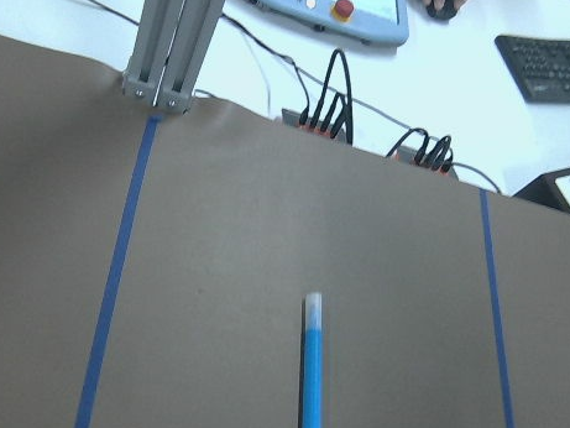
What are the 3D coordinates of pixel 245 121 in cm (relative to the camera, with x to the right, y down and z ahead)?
(-4.2, -9.8, 61.8)

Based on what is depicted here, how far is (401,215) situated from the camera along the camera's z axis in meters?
0.640

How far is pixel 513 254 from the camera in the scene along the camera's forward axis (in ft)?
2.225

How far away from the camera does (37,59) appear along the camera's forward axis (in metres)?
0.558

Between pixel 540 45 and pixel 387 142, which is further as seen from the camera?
pixel 540 45

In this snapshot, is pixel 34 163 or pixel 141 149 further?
pixel 141 149

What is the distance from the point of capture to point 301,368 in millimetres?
503

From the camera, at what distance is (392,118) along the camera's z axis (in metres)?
0.875

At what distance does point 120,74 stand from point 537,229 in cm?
52.2

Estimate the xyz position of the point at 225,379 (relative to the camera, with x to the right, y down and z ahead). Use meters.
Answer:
(-0.049, 0.138, 0.472)

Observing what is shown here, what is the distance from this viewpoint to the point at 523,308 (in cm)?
64.1

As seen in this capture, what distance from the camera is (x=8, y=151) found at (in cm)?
50.1

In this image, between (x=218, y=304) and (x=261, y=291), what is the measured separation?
4.5 centimetres

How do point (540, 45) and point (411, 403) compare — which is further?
point (540, 45)

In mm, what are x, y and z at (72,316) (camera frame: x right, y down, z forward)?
(-169, 81, 451)

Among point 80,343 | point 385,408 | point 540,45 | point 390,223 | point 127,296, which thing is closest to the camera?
point 80,343

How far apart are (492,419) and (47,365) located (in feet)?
1.347

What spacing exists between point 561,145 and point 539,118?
0.200ft

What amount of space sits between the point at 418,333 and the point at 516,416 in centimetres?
12.7

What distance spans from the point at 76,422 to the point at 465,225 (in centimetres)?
46.6

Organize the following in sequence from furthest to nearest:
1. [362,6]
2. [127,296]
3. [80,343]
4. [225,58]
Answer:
[362,6]
[225,58]
[127,296]
[80,343]

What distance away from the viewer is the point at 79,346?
44.2 cm

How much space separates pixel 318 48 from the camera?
88.7 cm
